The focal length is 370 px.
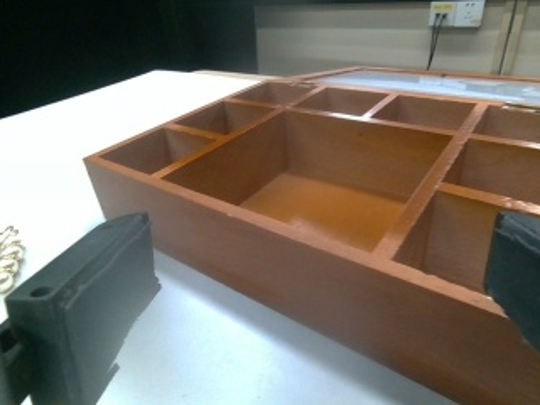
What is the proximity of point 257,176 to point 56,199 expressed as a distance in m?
0.17

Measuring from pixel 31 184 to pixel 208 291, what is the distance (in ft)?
0.75

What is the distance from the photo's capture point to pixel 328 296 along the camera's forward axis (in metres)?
0.15

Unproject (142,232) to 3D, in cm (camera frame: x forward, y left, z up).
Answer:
(8.4, 2.9, -0.7)

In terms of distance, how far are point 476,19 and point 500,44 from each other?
0.12 meters

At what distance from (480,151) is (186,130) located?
18.4cm

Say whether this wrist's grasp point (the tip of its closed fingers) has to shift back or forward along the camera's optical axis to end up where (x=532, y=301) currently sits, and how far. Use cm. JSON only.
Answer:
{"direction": "back", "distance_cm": 4.0}

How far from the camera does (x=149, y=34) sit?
1079 millimetres

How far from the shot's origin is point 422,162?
0.23 meters

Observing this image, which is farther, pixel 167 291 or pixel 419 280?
pixel 167 291

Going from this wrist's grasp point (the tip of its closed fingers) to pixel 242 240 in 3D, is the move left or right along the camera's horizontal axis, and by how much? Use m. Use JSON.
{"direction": "left", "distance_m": 0.026}

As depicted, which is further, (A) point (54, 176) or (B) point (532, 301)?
(A) point (54, 176)

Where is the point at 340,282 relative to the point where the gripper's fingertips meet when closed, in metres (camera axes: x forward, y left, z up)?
(0.027, -0.013, -0.024)

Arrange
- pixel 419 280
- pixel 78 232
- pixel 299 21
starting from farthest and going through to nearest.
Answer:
1. pixel 299 21
2. pixel 78 232
3. pixel 419 280

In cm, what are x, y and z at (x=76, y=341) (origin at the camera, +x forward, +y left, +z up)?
(6.1, 3.1, -2.3)

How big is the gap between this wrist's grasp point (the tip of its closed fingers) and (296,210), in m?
0.13

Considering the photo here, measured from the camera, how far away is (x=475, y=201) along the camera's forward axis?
15.7 centimetres

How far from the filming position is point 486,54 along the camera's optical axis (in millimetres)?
1251

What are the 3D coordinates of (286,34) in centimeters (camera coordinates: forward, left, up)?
(167.9, -7.5, 77.2)

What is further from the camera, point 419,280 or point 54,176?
point 54,176

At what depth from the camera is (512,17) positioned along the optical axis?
45.69 inches

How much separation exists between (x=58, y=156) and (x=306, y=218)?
11.08 inches

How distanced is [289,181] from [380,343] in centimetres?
15.6

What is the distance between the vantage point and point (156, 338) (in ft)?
0.56

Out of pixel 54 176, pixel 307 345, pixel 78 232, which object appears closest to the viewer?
pixel 307 345

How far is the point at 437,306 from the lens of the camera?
0.378 ft

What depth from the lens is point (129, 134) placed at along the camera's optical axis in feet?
1.35
